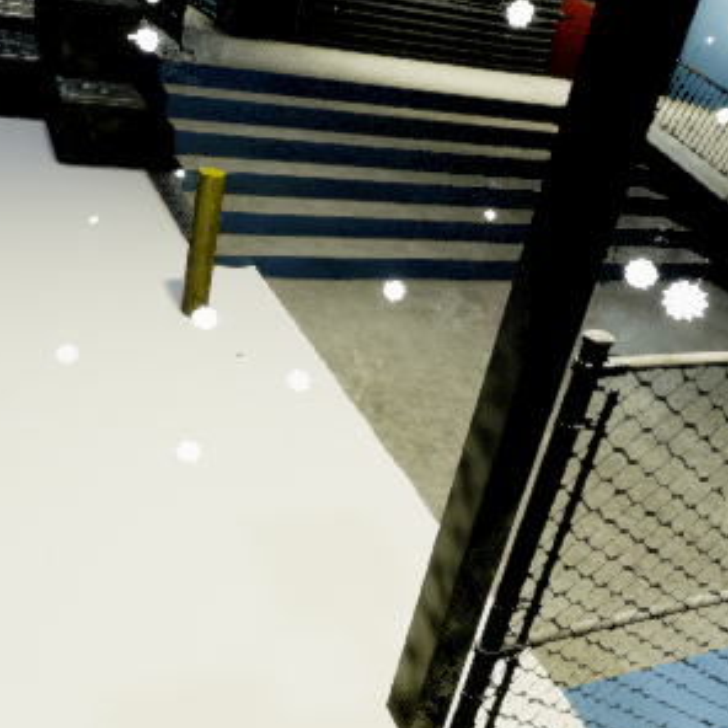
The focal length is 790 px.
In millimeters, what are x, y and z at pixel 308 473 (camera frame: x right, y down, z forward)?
(-342, 613, 4700)

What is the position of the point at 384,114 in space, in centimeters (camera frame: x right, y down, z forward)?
(23, -302, 919)

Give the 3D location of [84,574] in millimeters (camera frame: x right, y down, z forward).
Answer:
(-1304, 951, 3704)

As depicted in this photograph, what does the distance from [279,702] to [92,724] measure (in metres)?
0.74

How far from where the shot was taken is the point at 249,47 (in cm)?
1022

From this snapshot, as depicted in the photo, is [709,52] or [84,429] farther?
[709,52]

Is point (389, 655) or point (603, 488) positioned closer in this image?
point (389, 655)

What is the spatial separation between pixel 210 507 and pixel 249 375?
1.43 m

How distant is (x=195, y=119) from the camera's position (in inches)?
324

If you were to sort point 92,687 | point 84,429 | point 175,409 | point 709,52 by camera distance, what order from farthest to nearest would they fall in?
point 709,52
point 175,409
point 84,429
point 92,687

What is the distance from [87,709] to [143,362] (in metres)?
2.64

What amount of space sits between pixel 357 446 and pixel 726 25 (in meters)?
12.3

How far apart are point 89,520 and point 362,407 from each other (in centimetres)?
227

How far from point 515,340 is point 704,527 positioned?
11.3 feet

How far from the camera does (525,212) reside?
9372 mm

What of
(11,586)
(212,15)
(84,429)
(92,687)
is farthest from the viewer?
(212,15)

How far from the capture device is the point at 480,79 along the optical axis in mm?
11716

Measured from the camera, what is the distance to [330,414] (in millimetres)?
5316

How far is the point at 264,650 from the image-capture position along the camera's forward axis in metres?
3.59

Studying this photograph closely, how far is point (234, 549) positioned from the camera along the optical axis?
159 inches

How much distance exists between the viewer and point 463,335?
23.4 feet

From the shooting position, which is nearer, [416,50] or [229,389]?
[229,389]

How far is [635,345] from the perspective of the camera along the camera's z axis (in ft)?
25.4
